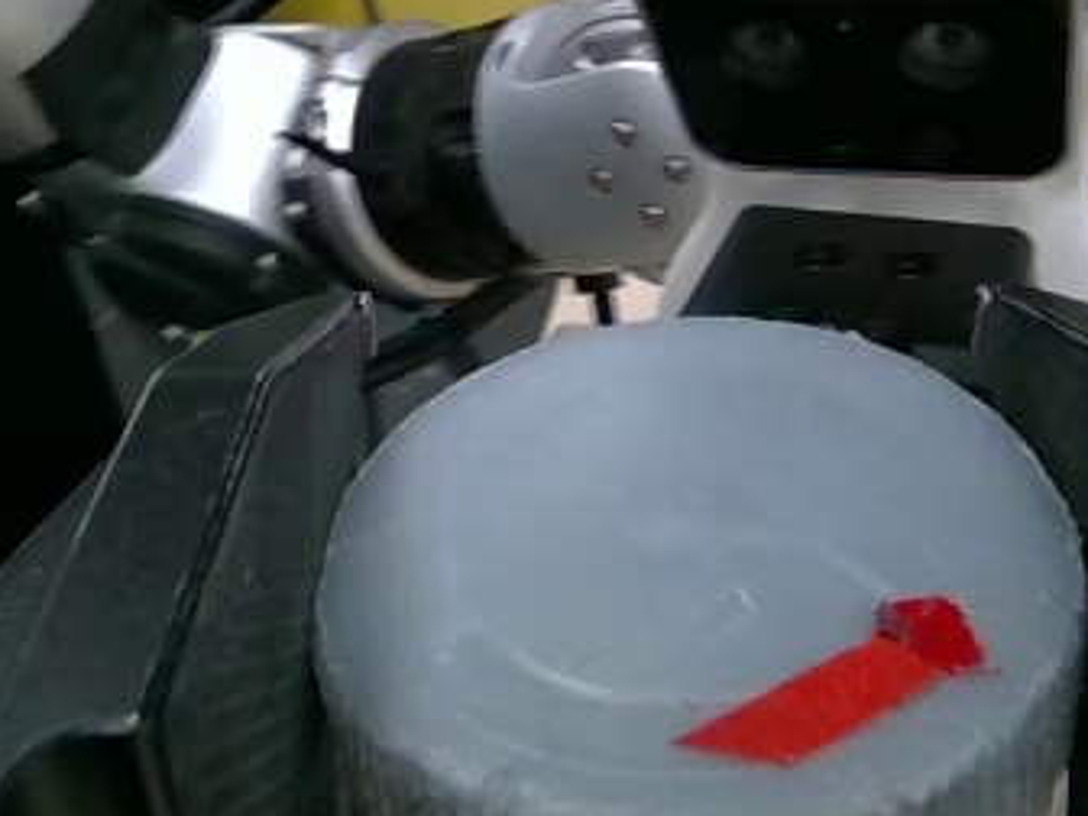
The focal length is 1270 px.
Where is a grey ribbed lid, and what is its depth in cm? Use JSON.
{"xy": [691, 584], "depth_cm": 7.4}
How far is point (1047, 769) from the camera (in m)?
0.069
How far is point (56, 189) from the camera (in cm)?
29.3
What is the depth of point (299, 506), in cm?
7.5
